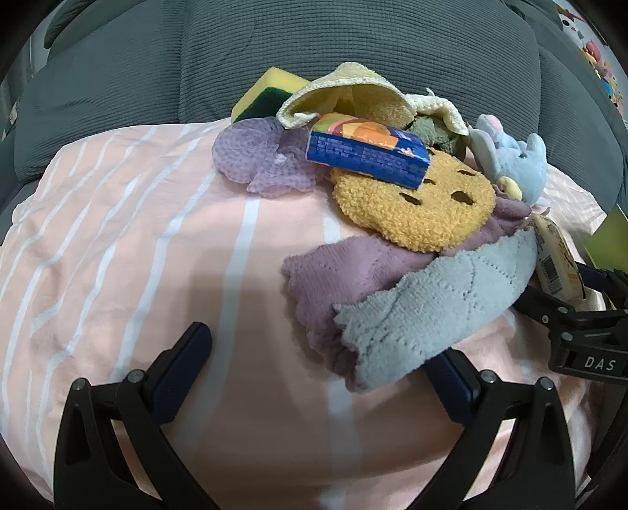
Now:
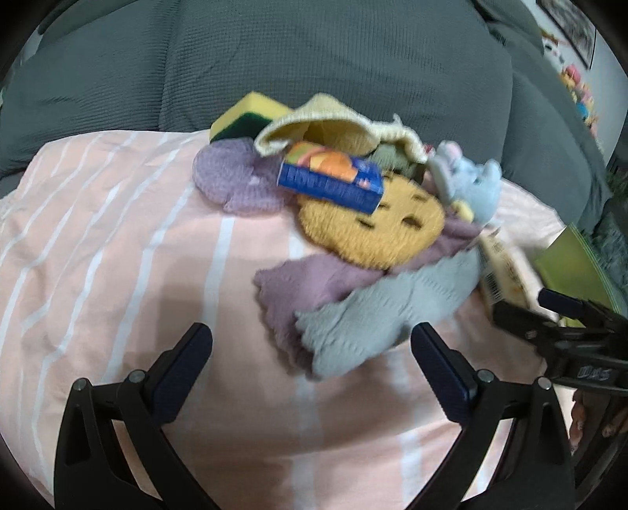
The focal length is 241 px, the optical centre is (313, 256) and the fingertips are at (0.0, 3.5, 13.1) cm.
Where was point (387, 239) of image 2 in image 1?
[437, 217]
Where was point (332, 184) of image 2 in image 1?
[370, 153]
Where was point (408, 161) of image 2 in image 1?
[448, 135]
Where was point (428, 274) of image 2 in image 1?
[488, 254]
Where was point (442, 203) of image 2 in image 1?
[489, 180]
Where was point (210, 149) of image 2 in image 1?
[231, 129]
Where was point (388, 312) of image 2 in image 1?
[449, 300]
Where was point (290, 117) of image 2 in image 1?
[315, 84]
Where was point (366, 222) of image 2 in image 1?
[411, 198]
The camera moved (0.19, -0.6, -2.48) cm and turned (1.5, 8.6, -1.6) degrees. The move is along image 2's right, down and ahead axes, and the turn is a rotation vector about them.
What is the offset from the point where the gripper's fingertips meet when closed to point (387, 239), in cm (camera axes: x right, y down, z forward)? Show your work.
Match in image 1: (437, 217)
Lens distortion: too large to triangulate
Depth ≈ 15.7 cm
Right of the camera ≈ 5.0 cm
Down from the camera ≈ -1.2 cm
Offset = (right, down, depth) - fingertips = (5.0, -1.2, 15.7) - (0.0, 3.5, 13.1) = (5.0, -4.7, 2.6) cm
Between the fingers? no
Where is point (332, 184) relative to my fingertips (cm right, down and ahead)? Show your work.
Match in image 1: (370, 153)
Lens distortion: too large to triangulate
Depth ≈ 15.5 cm
Right of the camera ≈ 1.2 cm
Down from the camera ≈ -4.8 cm
Offset = (right, down, depth) - fingertips = (1.2, -4.8, 15.5) - (0.0, 3.5, 13.1) = (1.2, -8.3, 2.4) cm
Between the fingers? no
